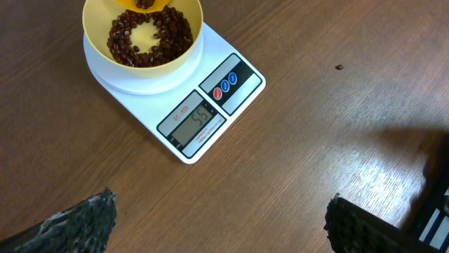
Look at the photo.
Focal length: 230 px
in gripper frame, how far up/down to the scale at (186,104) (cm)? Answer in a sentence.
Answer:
Move 2.6cm down.
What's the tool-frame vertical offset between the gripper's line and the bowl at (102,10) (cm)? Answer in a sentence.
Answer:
Offset is 7.7cm up.
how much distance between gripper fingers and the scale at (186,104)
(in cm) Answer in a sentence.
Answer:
The fingertips are 20.0cm from the scale at (186,104).
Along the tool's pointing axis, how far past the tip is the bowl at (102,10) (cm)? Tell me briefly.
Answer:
Something like 20.3cm.
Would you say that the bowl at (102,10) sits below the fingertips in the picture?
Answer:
No.
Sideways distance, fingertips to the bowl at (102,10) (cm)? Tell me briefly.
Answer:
13.2cm to the left, more or less.
